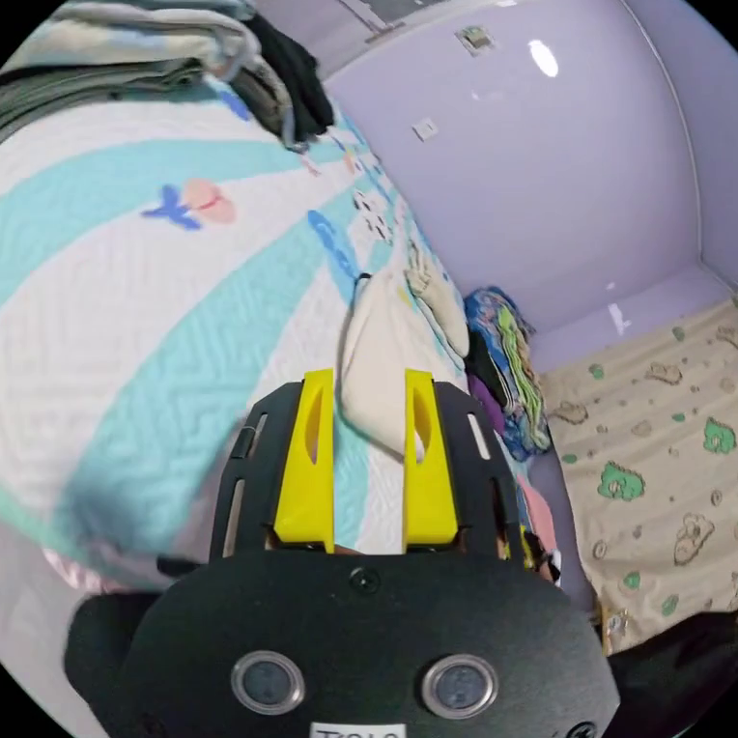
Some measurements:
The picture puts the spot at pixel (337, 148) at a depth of 32.6 in.
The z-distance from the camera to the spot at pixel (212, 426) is 7.1 in.
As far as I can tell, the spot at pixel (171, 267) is 7.1 in from the camera.
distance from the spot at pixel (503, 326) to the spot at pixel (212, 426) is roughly 78.9 in
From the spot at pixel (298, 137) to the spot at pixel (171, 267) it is 21.0 in.
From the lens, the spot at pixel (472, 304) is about 77.2 in away.
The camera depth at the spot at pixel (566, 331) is 82.5 in.
